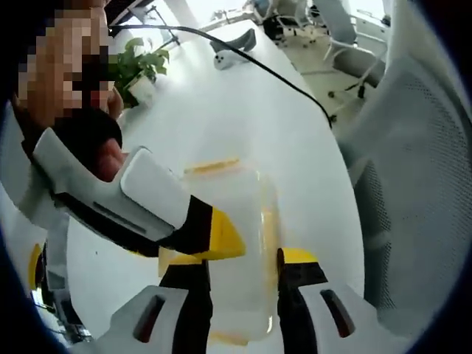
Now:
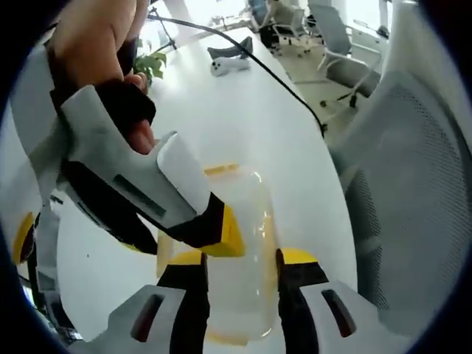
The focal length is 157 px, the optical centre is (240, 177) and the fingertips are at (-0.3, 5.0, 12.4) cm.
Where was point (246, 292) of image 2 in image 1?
[247, 291]
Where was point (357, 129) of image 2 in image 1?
[365, 121]
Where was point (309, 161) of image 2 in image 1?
[316, 154]
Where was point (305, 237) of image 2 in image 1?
[311, 236]
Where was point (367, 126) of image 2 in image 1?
[376, 118]
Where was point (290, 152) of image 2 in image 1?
[295, 145]
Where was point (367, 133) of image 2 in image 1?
[376, 125]
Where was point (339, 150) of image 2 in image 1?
[348, 141]
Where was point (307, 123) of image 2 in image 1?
[313, 116]
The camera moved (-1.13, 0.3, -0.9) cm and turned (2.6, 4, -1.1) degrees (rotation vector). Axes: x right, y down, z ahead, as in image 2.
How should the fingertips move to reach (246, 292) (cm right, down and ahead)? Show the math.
Match in image 1: (247, 291)
Lens distortion: large, but it mostly cancels out here
Corrected for the turn = (247, 291) rotated by (-2.6, -4, 1.1) degrees = (234, 302)
Shift in x = 234 − 246 = -12 px
Pixels from centre = 234 − 240 = -6 px
Depth = (focal length × move right − pixels from centre × move ahead) / shift = (157 × (-1.13) − (-6) × (-0.9)) / (-12) = (-177.41 − 5.4) / (-12) = -182.81 / (-12) = 15.2 cm
Right of the camera ≈ 0.8 cm
Down from the camera ≈ 13.9 cm
Offset = (right, down, depth) − fingertips = (0.8, 13.9, 15.2) − (-0.3, 5.0, 12.4) = (1.1, 8.9, 2.8) cm
Between the fingers? no
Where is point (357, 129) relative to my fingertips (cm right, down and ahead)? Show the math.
Match in image 1: (365, 121)
Lens distortion: too large to triangulate
Estimated depth ≈ 17.0 cm
Right of the camera ≈ 16.8 cm
Down from the camera ≈ -6.9 cm
Offset = (right, down, depth) − fingertips = (16.8, -6.9, 17.0) − (-0.3, 5.0, 12.4) = (17.1, -11.9, 4.6) cm
Between the fingers? no
